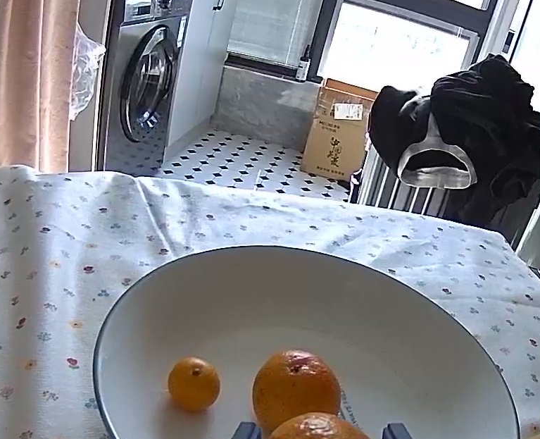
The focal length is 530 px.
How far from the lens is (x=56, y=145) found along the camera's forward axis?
1.235 metres

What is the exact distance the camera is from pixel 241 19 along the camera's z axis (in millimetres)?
2730

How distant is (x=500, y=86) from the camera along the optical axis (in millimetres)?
1131

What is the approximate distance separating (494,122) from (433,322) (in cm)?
93.1

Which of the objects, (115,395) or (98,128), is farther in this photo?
(98,128)

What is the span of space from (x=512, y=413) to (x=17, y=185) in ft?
1.314

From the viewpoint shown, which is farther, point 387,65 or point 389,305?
point 387,65

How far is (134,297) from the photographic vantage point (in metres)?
0.254

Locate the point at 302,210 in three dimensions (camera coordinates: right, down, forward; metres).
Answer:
(0.029, -0.008, 0.470)

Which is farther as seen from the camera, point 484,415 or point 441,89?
point 441,89

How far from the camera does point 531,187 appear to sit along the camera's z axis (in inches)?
44.90

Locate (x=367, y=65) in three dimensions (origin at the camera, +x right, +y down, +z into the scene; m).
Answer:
(0.504, -0.844, 2.727)

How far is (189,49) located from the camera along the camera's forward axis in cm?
216.8

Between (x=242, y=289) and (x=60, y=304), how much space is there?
4.27 inches

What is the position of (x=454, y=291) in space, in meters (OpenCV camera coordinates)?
(0.145, 0.054, 0.392)

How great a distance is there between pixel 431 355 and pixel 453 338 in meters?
0.017

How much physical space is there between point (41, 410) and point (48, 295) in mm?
85

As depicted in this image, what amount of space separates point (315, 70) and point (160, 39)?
1.143 m

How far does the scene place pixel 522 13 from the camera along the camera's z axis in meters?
1.910

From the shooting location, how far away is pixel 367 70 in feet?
8.981

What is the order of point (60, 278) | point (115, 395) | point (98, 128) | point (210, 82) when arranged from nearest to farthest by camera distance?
1. point (115, 395)
2. point (60, 278)
3. point (98, 128)
4. point (210, 82)

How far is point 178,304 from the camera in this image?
0.893ft

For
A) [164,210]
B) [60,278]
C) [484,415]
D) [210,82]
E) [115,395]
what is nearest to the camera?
[115,395]
